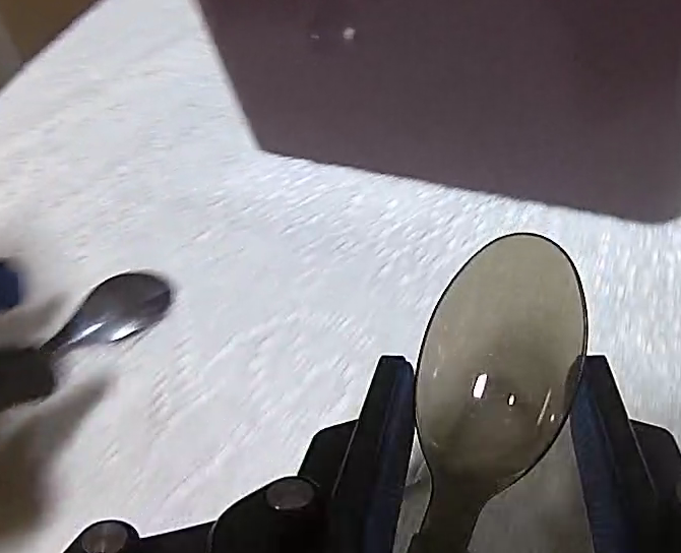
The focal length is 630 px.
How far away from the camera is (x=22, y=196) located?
27.7 cm

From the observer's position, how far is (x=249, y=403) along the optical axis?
183 millimetres

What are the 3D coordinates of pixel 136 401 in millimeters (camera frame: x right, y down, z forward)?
(-67, 40, 193)

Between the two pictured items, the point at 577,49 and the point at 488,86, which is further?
the point at 488,86

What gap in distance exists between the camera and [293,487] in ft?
0.28

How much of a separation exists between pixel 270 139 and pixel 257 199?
26mm

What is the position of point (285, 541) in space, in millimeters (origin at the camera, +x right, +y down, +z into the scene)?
(-9, 34, 76)

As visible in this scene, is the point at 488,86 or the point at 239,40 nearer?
the point at 488,86

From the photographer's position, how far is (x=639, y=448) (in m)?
0.09

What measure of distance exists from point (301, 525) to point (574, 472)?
0.09m

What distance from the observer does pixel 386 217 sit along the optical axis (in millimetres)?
213

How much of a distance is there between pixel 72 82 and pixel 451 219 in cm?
25.2

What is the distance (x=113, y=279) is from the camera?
226 millimetres

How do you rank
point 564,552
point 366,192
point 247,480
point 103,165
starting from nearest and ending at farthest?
point 564,552 → point 247,480 → point 366,192 → point 103,165

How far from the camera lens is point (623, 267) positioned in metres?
0.18

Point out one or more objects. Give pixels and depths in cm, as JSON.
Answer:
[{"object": "metal spoon", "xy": [115, 313], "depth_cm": 21.6}, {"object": "smoky translucent plastic spoon", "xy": [501, 349], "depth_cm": 12.6}]

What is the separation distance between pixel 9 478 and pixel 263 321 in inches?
4.25

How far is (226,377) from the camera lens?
19.0 cm
